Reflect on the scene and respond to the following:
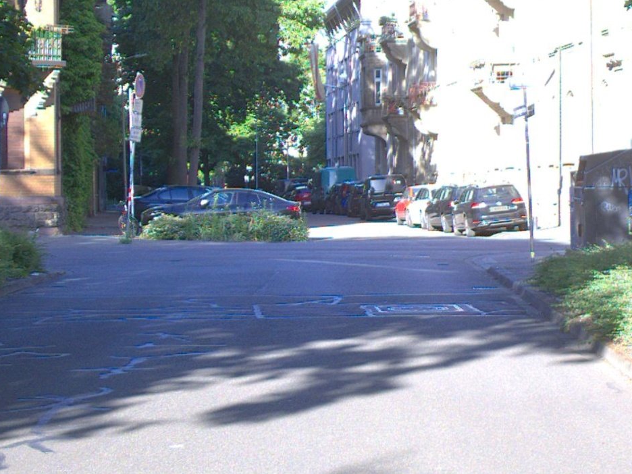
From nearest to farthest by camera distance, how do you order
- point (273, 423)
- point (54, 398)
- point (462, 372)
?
1. point (273, 423)
2. point (54, 398)
3. point (462, 372)

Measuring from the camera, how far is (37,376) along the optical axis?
1848 cm

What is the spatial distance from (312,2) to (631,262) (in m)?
53.2

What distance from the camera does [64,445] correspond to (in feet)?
45.2

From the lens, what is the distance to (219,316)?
26226mm

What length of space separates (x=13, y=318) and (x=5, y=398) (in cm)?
995

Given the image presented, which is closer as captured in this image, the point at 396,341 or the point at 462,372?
the point at 462,372

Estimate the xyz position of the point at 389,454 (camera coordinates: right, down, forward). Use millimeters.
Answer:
(415, 1232, 13174)

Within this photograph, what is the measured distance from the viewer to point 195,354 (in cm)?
2069

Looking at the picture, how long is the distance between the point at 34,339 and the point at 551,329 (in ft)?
17.5

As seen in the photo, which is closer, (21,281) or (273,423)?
(273,423)

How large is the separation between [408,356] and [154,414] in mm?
5539

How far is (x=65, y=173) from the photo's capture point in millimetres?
59172

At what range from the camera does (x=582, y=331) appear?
76.9 feet

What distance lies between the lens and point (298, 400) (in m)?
16.4

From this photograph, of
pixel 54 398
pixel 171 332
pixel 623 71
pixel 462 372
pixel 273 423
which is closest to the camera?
pixel 273 423

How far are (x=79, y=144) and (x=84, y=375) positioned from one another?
146 feet

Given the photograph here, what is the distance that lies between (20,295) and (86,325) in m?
5.83

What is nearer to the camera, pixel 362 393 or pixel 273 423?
pixel 273 423

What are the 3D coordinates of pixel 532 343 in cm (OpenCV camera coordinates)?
(207, 101, 2215)

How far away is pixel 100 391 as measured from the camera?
17052 mm

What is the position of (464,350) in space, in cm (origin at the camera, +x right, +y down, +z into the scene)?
(134, 102, 2093)

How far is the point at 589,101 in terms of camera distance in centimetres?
6796
